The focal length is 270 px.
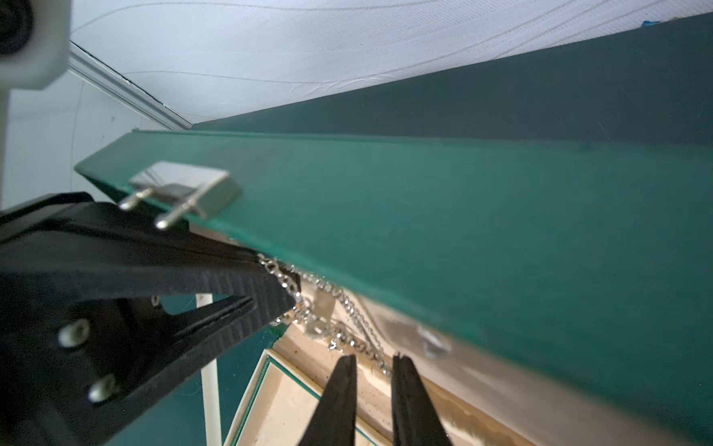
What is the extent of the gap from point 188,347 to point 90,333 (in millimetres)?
27

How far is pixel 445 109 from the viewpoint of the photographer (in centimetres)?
31.0

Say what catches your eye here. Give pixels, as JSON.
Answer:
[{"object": "jewelry chain", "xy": [340, 330]}]

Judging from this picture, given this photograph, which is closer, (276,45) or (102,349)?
(102,349)

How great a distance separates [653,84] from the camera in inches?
8.50

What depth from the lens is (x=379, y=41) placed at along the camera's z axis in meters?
0.323

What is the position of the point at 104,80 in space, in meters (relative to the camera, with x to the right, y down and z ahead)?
(-0.444, -0.235, 0.486)

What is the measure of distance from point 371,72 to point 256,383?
359mm

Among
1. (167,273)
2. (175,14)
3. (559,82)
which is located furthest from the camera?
(175,14)

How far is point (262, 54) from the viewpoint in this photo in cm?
38.1

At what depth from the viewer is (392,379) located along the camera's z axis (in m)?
0.084

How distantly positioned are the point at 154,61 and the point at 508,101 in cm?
53.2

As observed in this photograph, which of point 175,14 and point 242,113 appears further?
point 242,113

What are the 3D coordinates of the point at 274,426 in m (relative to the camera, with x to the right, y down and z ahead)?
(-0.064, 0.148, 0.215)

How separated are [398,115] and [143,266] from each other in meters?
0.317

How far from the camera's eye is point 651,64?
222 millimetres

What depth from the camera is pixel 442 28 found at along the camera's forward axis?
29.1cm

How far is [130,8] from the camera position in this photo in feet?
1.176
